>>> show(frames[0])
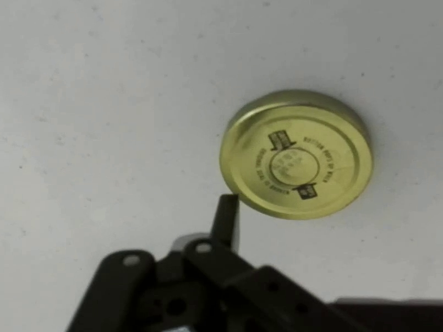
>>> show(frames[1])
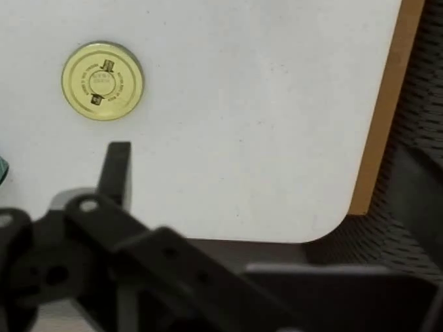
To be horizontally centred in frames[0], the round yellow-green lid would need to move left.
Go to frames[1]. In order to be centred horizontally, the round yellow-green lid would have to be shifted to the right.
